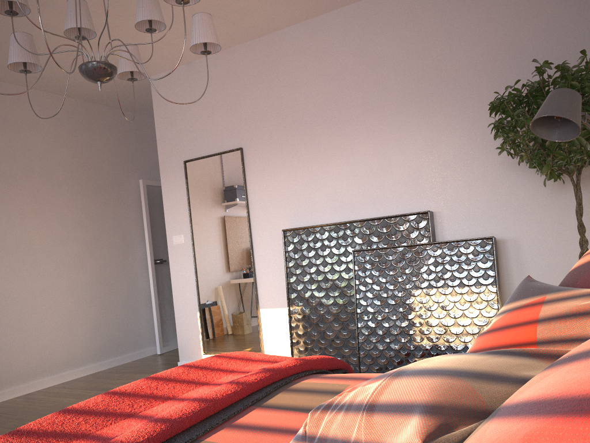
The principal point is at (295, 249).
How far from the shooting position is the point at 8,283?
4.67 m

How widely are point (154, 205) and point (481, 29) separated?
4114 mm

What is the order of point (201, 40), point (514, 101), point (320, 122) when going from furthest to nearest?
point (320, 122) > point (514, 101) > point (201, 40)

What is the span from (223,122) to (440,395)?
4.19m

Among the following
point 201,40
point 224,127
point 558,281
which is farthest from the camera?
point 224,127

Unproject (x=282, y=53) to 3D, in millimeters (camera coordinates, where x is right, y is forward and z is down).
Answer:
(-104, 4289, -1643)

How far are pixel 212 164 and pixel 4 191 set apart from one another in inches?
76.3

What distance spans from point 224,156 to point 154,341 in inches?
105

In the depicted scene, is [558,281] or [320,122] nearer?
[558,281]

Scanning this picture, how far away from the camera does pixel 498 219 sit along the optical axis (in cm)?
351

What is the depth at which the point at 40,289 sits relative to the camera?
194 inches

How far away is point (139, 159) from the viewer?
6.18m

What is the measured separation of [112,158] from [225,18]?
252 cm

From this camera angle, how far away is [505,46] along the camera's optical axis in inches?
135

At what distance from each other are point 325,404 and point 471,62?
3.17 m

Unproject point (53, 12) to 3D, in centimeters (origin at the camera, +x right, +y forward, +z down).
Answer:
(-171, 362, -168)

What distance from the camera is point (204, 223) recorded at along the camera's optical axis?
15.7ft

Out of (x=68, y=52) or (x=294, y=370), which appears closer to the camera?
(x=294, y=370)

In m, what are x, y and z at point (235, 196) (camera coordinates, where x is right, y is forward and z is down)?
(-0.53, 4.59, -0.47)

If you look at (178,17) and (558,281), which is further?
(178,17)

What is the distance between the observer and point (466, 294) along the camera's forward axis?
11.3ft

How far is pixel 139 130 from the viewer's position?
6223 millimetres

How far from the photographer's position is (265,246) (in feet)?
14.7
